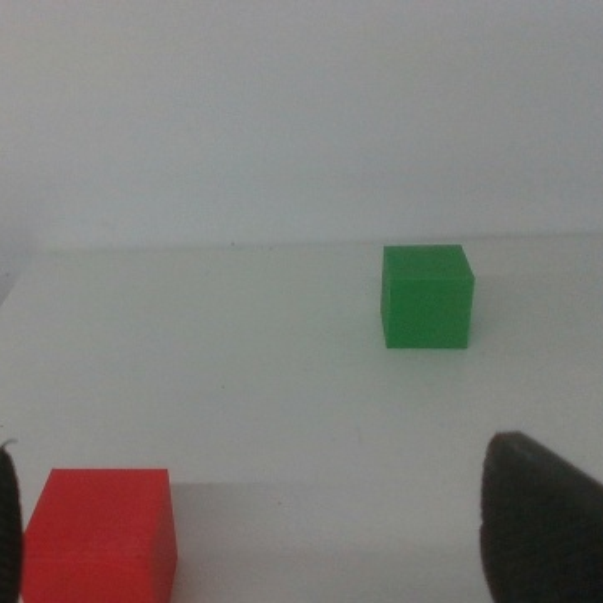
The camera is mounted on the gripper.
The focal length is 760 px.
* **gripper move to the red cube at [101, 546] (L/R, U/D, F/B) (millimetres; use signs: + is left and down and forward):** 51, 117, 128
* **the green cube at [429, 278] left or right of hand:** right
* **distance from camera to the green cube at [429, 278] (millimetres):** 463
